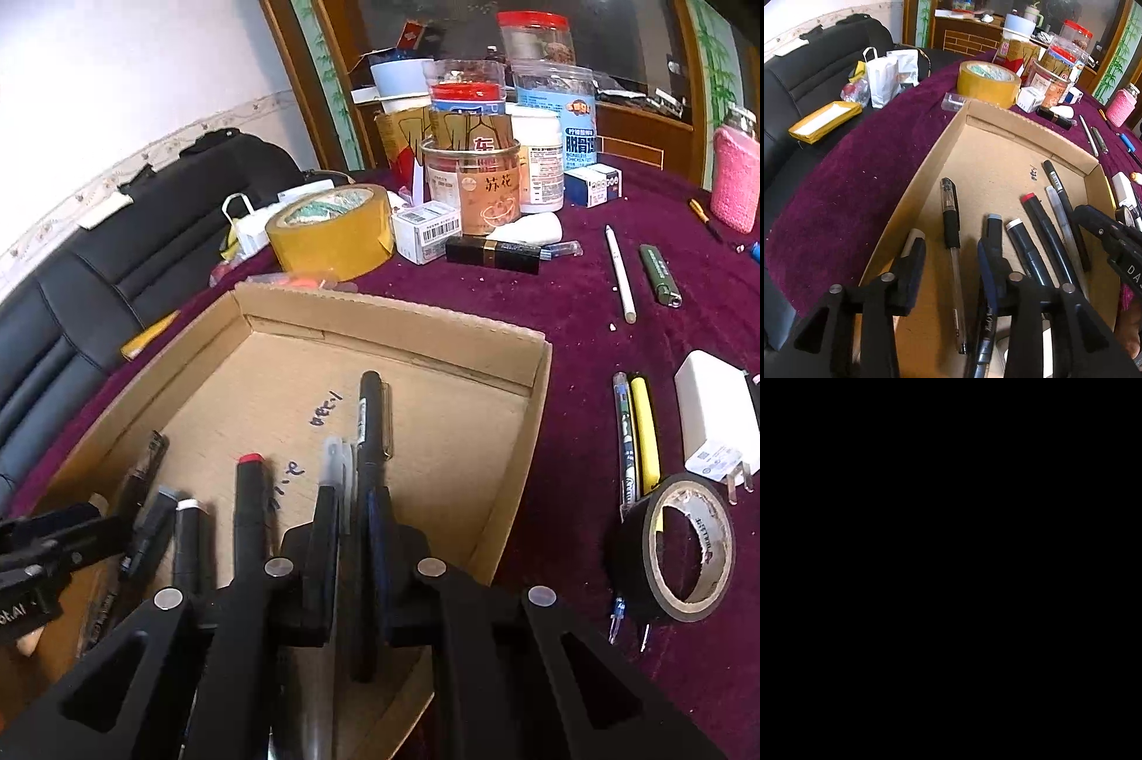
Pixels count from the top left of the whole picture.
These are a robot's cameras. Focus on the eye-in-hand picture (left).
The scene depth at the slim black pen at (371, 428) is 6 inches.
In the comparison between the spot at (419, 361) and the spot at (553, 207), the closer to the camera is the spot at (419, 361).
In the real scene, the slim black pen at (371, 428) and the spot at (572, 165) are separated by 16 inches, point to point.
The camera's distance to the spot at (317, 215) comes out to 12 inches.
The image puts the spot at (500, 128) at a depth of 9 inches.
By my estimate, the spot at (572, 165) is 13 inches from the camera.
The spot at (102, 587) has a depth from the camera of 4 inches.
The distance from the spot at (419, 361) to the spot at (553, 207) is 10 inches.
